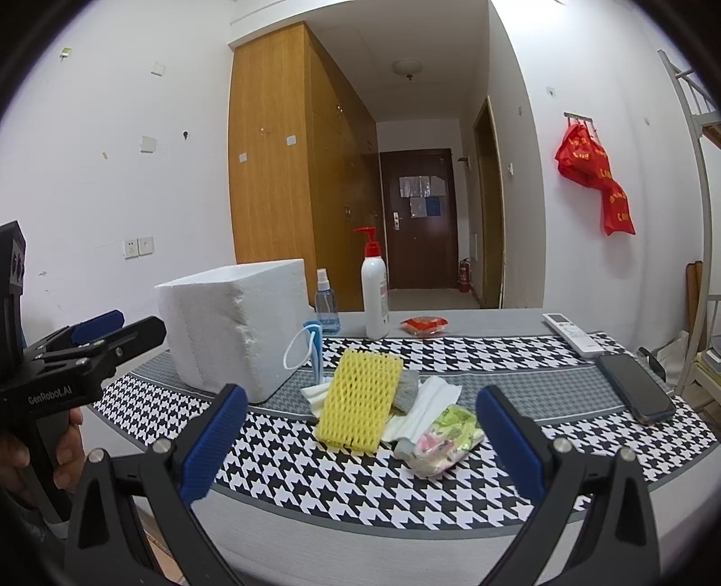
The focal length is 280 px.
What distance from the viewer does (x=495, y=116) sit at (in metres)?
1.543

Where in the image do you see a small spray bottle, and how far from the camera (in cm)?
[327,304], 53.7 cm

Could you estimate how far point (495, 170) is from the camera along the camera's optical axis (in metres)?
2.295

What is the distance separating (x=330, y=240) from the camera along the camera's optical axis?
5.884 feet

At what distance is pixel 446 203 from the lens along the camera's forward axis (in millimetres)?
3550

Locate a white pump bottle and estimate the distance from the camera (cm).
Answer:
(375, 293), 47.5 cm

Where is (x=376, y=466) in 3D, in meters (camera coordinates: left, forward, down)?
(-0.014, 0.217, 0.143)

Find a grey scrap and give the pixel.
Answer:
(406,390)

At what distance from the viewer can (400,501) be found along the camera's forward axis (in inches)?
6.93

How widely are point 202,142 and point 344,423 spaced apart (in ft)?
5.756

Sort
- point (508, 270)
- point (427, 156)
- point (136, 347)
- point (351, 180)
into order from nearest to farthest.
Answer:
point (136, 347), point (508, 270), point (351, 180), point (427, 156)

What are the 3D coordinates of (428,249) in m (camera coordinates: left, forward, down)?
(-0.966, 3.799, -0.816)

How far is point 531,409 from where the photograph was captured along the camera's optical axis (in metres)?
0.253

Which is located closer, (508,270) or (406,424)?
(406,424)

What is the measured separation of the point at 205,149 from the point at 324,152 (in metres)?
0.795

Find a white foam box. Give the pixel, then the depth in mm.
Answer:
(230, 324), 291 mm

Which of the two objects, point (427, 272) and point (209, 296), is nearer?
point (209, 296)

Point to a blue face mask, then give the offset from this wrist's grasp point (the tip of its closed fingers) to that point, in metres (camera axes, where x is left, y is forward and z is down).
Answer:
[313,347], offset (0.054, 0.178, 0.009)

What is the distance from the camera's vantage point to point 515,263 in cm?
167.3

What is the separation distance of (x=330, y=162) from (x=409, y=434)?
191.5cm

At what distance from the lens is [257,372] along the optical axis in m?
0.313

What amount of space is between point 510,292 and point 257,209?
6.035ft

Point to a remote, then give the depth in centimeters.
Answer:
(572, 333), 37.3 centimeters
